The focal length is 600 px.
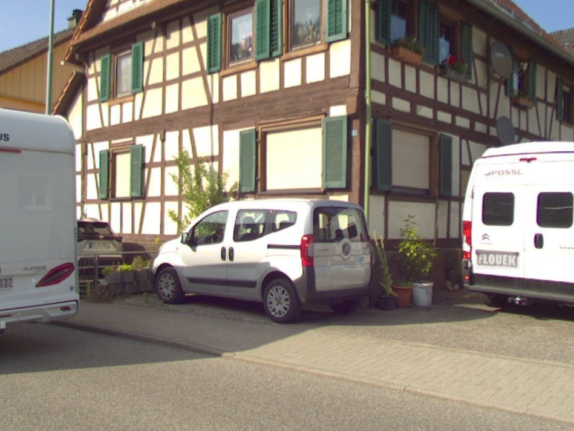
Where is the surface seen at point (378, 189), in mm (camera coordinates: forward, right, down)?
(10417, 1539, -421)

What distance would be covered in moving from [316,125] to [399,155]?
5.74 ft

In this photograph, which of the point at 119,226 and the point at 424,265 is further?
the point at 424,265

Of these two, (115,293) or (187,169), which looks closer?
(115,293)

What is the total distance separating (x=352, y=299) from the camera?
341 inches

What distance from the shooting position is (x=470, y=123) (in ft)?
44.2

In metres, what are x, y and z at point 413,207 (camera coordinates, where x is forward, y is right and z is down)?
(11.48, 2.33, -0.13)

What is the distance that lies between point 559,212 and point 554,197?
23 centimetres

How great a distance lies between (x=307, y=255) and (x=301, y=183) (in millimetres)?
3066

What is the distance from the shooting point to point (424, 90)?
11.9 meters

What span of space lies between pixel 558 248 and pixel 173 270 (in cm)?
582

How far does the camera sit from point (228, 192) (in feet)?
39.6

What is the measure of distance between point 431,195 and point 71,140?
7915 mm

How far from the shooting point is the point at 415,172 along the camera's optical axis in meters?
11.8

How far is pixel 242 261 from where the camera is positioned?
346 inches

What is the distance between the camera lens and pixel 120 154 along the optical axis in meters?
6.56

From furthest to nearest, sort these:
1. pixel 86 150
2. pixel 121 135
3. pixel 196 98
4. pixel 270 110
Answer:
1. pixel 196 98
2. pixel 270 110
3. pixel 121 135
4. pixel 86 150

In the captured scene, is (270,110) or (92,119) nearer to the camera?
(92,119)

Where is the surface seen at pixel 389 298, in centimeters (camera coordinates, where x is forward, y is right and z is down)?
(997, 165, 131)

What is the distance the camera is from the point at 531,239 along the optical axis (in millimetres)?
9262

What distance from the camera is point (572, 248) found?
8874mm

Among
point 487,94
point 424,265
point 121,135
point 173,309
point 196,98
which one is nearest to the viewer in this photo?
point 121,135

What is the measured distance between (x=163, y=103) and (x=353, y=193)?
5.71 m
